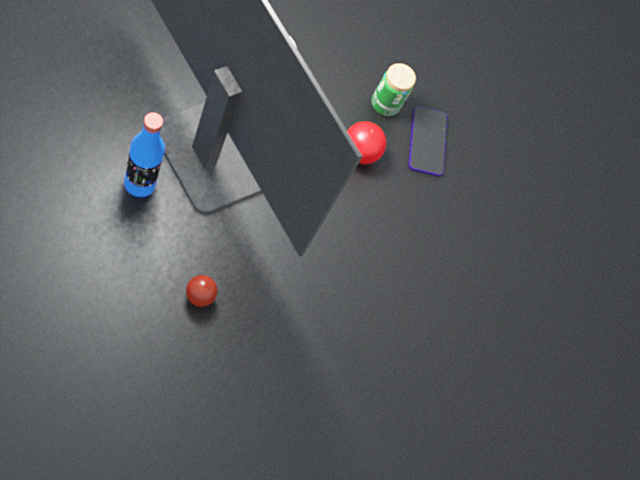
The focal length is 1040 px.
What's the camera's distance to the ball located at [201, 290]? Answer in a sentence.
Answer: From the viewpoint of this photo, the ball located at [201, 290] is 1.85 m away.
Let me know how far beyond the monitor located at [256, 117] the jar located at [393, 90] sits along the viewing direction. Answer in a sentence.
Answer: The distance from the camera to the jar located at [393, 90] minus the distance to the monitor located at [256, 117] comes out to 0.32 m.
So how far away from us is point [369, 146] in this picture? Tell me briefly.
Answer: By my estimate, point [369, 146] is 2.05 m from the camera.
